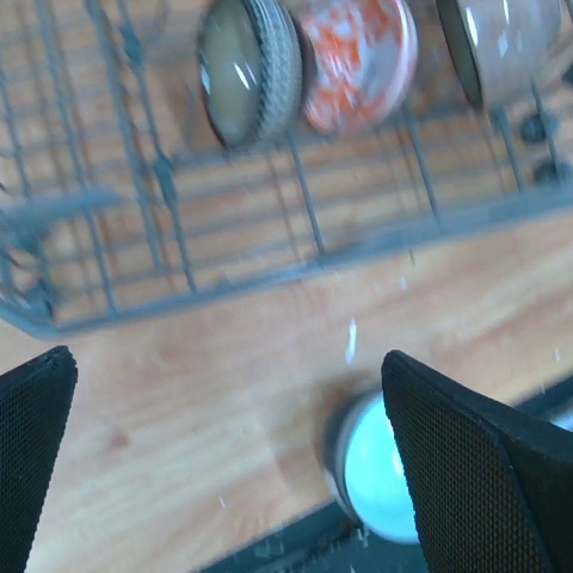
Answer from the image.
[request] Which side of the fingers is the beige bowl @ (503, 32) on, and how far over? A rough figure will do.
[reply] 0.18 meters right
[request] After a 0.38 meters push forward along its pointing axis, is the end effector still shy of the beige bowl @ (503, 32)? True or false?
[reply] False
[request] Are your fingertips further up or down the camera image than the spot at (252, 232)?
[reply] Down
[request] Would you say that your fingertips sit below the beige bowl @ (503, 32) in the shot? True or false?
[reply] True
